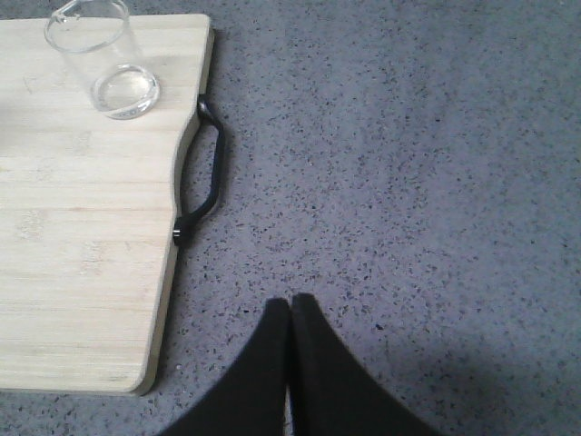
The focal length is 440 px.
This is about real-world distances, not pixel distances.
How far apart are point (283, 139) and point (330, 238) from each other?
0.271ft

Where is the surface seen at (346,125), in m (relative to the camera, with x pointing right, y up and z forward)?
(0.037, 0.058, 0.310)

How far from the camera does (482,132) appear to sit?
0.302 meters

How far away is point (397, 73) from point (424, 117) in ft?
0.152

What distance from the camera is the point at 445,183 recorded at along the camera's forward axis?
11.13 inches

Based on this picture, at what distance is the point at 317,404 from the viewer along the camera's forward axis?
6.8 cm

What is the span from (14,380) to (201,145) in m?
0.172

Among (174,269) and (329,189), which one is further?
(329,189)

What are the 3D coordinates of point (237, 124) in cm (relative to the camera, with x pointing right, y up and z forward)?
(-4.0, 6.0, 31.6)

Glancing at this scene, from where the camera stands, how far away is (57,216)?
26.4 cm

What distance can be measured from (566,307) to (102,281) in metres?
0.249

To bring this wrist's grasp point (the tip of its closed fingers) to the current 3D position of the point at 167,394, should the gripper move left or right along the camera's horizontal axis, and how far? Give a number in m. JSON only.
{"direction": "left", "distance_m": 0.065}

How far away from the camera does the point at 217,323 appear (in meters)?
0.244

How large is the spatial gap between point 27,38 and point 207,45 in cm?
14.2

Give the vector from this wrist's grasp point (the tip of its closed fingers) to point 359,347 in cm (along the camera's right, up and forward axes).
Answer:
(3.4, -4.1, 11.8)

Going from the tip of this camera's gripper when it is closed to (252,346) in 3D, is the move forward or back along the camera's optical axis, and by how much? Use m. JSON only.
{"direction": "back", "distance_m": 0.030}

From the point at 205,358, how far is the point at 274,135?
6.03 inches

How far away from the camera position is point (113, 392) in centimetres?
21.4

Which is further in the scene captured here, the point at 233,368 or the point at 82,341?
the point at 82,341

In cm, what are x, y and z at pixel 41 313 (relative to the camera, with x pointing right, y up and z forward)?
(-13.1, -5.5, 23.4)

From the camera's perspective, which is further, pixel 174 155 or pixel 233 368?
pixel 174 155

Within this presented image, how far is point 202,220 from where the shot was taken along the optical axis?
0.278m

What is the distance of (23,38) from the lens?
1.141 feet

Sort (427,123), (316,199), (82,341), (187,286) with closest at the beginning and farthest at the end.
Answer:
1. (82,341)
2. (187,286)
3. (316,199)
4. (427,123)

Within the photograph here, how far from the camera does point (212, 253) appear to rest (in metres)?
0.266

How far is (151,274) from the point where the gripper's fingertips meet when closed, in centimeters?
14.6

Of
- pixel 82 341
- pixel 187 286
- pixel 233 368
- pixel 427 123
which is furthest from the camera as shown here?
pixel 427 123
